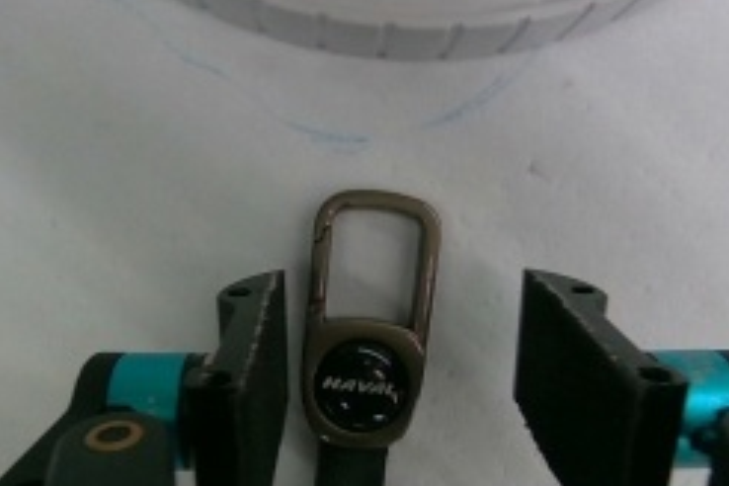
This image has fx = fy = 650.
2 inches of clearance, enough for the metal key fob at x=363, y=351? Answer: Yes.
what is distance of the metal key fob at x=363, y=351 to the camera
[inches] A rough figure will do. Answer: 4 inches.
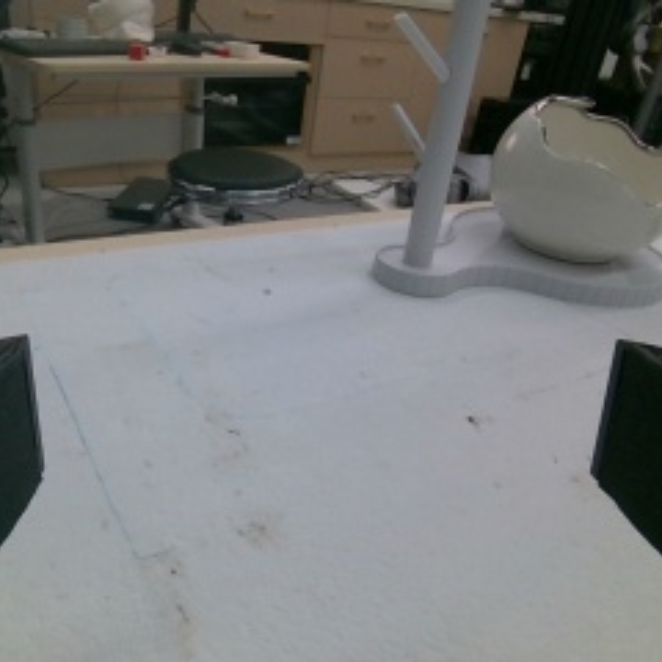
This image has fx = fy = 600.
6.8 inches of clearance, enough for the egg-shell shaped white bowl? Answer: Yes.
what is distance of the egg-shell shaped white bowl to the camera
[inches] A rough figure will do. Answer: 16 inches.
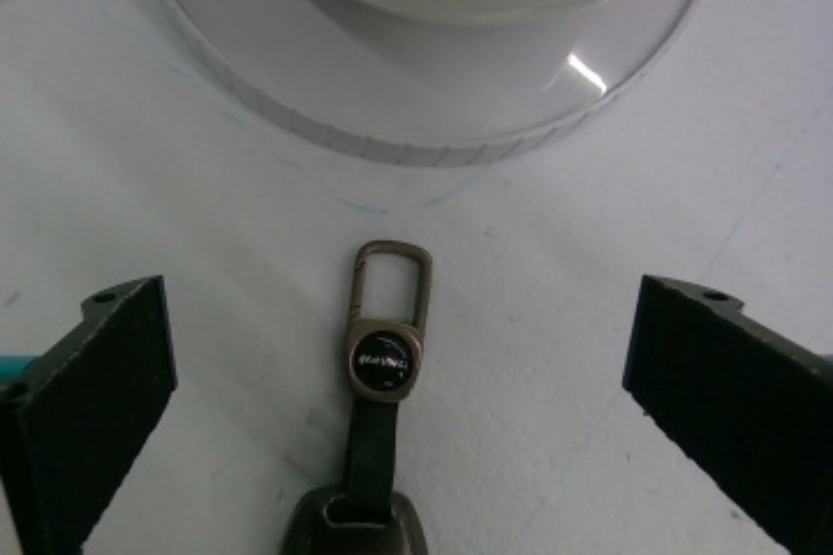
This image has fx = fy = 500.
what is distance of the metal key fob at x=352, y=519 to the camera
[inches] A rough figure will do. Answer: 5 inches.
